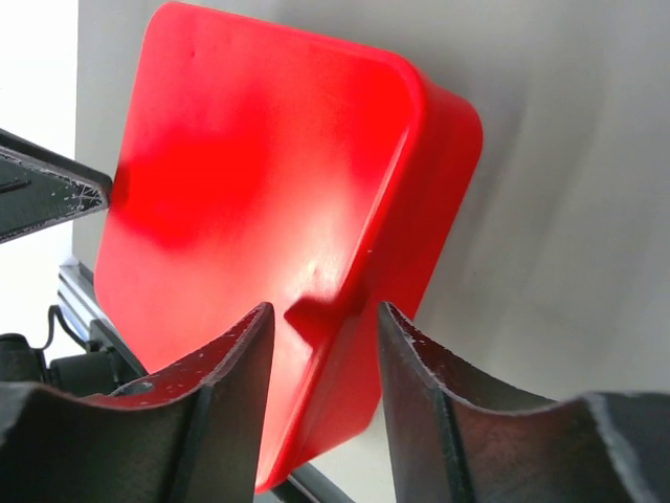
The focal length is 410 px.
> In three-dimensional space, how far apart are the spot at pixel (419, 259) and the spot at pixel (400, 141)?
5.7cm
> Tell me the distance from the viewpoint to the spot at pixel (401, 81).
12.2cm
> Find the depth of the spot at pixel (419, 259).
16.5cm
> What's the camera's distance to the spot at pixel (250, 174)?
17.0cm
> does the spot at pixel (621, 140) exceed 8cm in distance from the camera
yep
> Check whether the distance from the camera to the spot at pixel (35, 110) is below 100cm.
yep
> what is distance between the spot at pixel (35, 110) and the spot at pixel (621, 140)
73.0cm
